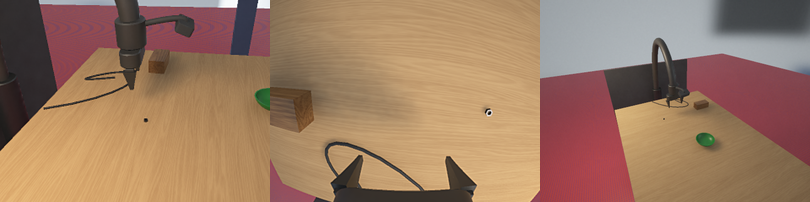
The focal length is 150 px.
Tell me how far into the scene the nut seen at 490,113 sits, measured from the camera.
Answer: 19.2 centimetres
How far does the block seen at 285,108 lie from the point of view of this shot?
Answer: 16.3 centimetres
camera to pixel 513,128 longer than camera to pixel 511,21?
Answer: yes
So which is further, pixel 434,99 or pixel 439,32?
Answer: pixel 434,99
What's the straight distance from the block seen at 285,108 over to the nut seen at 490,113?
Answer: 28.3 centimetres
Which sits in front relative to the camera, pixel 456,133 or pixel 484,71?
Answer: pixel 484,71
